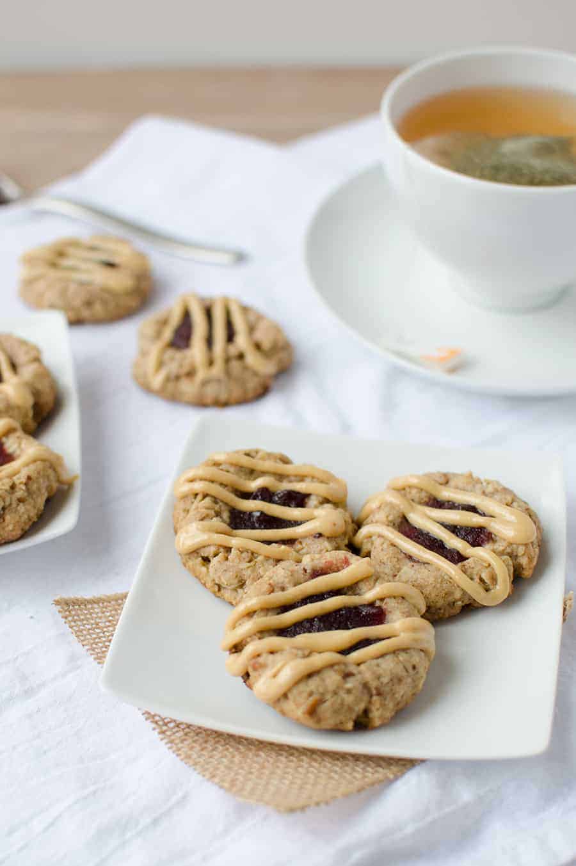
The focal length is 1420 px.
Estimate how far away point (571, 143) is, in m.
0.569
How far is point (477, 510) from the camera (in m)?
0.478
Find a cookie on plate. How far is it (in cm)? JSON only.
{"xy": [330, 642], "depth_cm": 42.5}
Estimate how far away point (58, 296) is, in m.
0.617
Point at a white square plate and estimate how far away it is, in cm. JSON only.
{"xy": [465, 665], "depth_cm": 44.1}
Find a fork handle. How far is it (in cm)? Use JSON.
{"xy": [137, 230], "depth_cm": 67.9}
